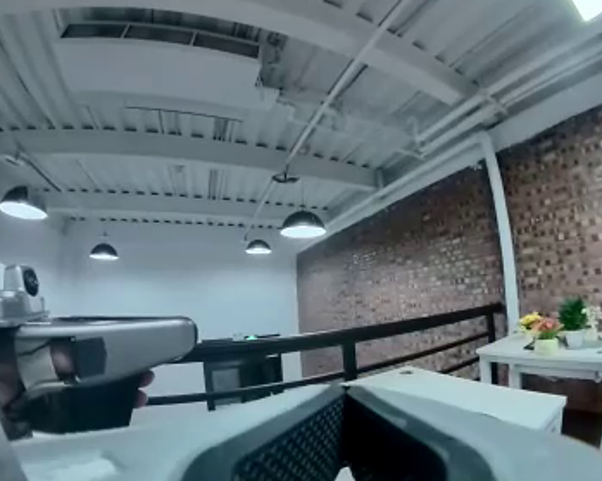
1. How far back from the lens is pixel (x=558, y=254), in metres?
Approximately 1.408 metres
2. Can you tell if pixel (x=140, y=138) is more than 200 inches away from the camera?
No
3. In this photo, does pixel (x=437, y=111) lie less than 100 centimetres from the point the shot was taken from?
No
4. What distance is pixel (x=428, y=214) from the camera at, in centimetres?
Approximately 278.4 centimetres
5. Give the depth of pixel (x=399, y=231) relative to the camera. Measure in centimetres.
Approximately 326.0 centimetres
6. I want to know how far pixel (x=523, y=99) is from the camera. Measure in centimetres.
Approximately 162.3 centimetres
